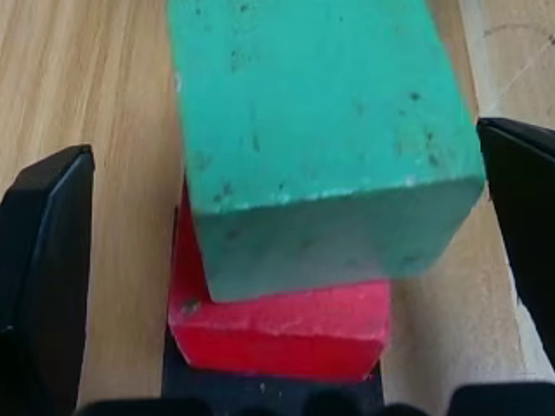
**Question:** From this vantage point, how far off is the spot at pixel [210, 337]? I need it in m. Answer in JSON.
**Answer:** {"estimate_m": 0.130}

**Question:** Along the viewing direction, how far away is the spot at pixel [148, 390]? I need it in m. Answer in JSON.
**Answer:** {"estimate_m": 0.157}

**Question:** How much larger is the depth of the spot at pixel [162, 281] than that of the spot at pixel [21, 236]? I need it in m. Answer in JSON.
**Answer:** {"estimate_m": 0.078}

